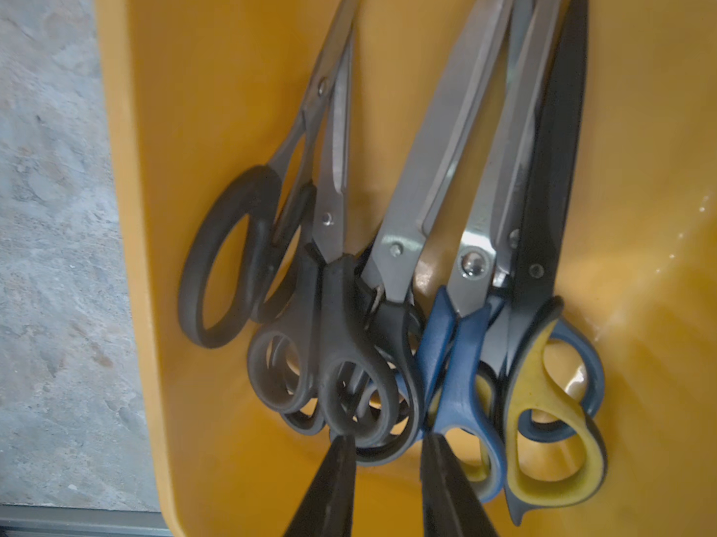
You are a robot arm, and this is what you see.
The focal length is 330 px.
The side of the image the scissors @ <250, 197> must move toward to reach the yellow box @ <714, 281> is the right.
The vertical direction in the picture that takes the yellow box @ <714, 281> to the scissors @ <250, 197> is up.
